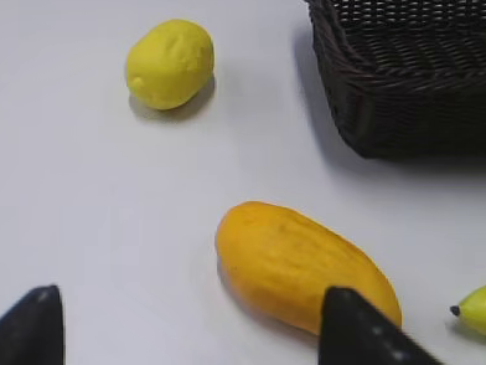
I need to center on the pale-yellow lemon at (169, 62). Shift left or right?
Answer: left
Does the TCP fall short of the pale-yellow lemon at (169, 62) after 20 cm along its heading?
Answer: Yes
